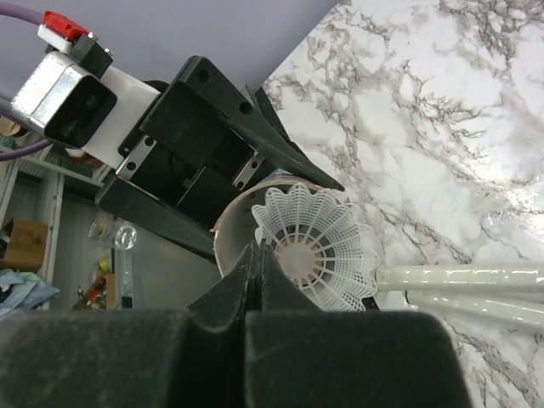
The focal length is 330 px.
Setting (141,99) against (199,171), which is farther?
(199,171)

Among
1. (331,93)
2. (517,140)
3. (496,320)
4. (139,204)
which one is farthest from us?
(331,93)

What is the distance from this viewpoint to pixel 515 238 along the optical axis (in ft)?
1.098

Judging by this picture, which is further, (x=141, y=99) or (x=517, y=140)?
(x=517, y=140)

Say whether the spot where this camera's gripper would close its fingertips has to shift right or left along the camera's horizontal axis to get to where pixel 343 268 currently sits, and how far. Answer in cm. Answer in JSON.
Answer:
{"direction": "right", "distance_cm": 4.6}

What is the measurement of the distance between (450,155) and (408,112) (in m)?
0.094

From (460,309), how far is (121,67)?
0.693 meters

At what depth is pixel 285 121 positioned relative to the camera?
636 millimetres

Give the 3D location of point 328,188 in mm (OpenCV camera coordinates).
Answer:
(34, -11, 213)

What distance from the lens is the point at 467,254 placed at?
0.359 metres

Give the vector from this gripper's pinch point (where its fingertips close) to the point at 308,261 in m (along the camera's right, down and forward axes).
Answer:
(0.026, 0.012, 0.043)

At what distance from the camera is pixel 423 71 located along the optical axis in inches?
18.38

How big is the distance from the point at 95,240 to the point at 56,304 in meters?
0.485

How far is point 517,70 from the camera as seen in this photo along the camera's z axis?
384mm

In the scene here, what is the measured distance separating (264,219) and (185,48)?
0.595 meters

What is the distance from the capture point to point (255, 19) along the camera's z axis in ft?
2.154

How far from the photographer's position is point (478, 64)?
0.417 meters

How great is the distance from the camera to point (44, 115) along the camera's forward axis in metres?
0.168

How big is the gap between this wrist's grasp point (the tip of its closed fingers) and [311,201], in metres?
0.047

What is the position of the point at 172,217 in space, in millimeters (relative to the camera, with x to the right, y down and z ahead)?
(-65, 7, 212)

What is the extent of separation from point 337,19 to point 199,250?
58.8cm

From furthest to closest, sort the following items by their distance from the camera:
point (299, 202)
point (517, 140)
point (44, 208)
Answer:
point (44, 208) → point (517, 140) → point (299, 202)

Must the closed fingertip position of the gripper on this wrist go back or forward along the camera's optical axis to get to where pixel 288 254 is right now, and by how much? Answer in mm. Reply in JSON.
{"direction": "forward", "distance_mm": 43}

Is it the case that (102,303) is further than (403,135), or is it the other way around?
(102,303)

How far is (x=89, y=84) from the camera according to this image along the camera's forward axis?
178 millimetres

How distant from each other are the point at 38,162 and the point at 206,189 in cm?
269.2

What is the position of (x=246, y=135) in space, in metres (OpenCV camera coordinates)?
(-0.018, -0.046, 0.220)
